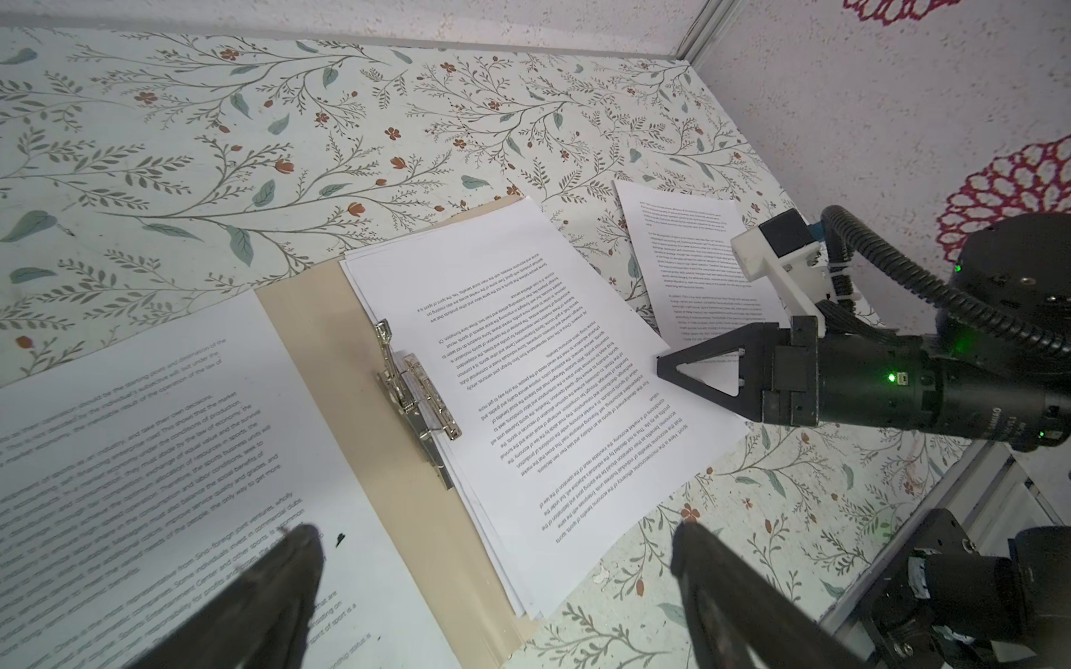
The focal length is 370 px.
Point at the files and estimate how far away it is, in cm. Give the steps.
Location: (521, 358)
Endpoints: (379, 244), (636, 523)
Size in the image = √((636 - 379)² + (523 - 244)²) = 379 px
Actual size ≈ 32.0 cm
Distance = focal length × actual size / size in the image = 370 × 32.0 / 379 = 31.2 cm
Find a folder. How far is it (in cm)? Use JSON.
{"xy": [313, 324], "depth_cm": 29.6}
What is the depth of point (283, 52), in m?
0.41
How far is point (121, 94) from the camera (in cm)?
33.0
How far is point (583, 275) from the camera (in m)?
0.40
